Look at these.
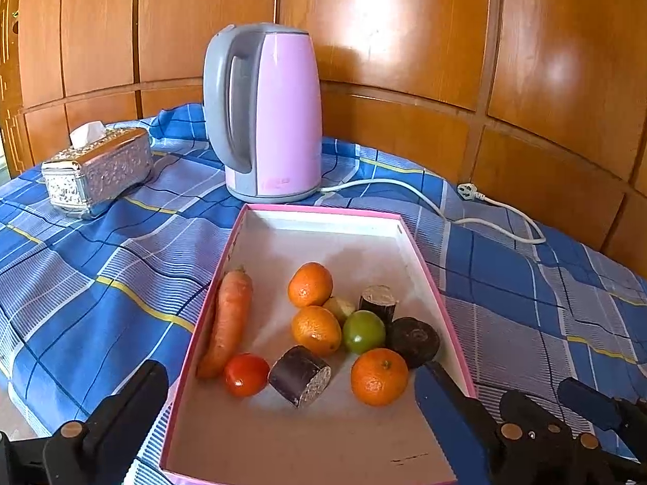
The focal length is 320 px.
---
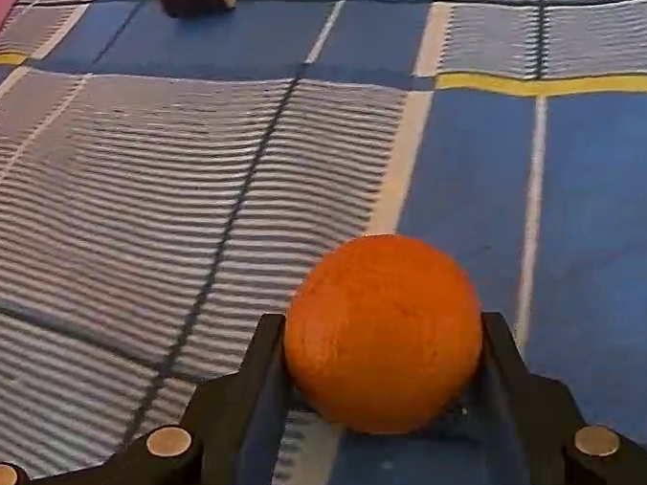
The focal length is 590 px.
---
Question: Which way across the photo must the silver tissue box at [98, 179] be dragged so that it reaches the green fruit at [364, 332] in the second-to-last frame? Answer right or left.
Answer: right

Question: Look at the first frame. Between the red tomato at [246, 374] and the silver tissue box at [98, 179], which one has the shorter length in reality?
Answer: the red tomato

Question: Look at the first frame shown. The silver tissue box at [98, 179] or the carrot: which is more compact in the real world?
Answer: the carrot

